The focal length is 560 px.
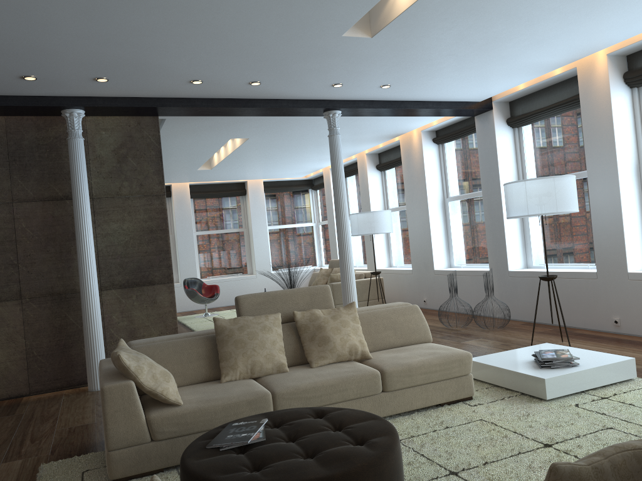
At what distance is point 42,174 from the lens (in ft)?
19.2

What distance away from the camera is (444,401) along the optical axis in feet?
13.2

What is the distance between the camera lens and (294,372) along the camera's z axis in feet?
12.9

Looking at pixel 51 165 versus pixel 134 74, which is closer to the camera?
pixel 134 74

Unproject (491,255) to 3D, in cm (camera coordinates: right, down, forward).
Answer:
(241, 22, 789)

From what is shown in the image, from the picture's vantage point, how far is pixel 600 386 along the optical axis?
164 inches

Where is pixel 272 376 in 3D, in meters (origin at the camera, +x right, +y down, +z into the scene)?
(-0.34, 0.95, 3.88)

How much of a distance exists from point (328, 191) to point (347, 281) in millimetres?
6436

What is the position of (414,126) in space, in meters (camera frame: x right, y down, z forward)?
(1.48, -1.81, 8.82)

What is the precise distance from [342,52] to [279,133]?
134 inches

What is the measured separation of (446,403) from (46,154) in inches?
186

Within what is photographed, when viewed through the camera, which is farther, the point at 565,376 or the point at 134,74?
the point at 134,74

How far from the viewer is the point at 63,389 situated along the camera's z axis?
5845mm

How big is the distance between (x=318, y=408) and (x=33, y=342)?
156 inches

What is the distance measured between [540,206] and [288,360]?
9.76 feet

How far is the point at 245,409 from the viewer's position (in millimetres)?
3457

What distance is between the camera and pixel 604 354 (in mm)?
4457

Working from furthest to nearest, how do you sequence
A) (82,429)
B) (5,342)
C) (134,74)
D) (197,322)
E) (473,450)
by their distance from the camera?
(197,322)
(5,342)
(134,74)
(82,429)
(473,450)

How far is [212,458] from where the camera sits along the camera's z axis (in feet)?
8.29

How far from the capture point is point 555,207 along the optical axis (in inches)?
212

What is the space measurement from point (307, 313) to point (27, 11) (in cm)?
284

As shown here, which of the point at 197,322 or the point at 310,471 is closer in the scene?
the point at 310,471

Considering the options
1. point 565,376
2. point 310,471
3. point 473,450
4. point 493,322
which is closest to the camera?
point 310,471
